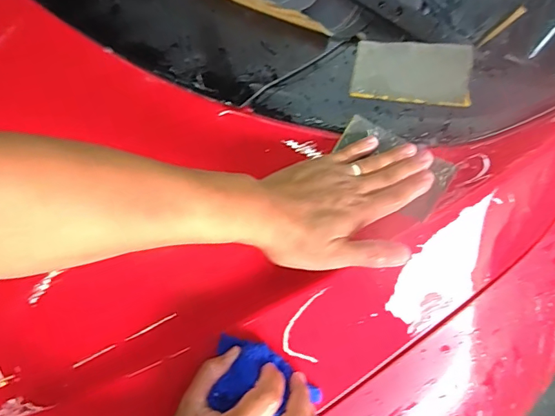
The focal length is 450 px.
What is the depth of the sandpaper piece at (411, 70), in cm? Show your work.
Opposite edges: (352, 69), (470, 78)
Actual size ~ 12.5 cm
Apparent size = sqrt((470 - 352)**2 + (78 - 69)**2) = 118 px
Depth = focal length * actual size / apparent size = 450 * 12.5 / 118 = 47.7 cm
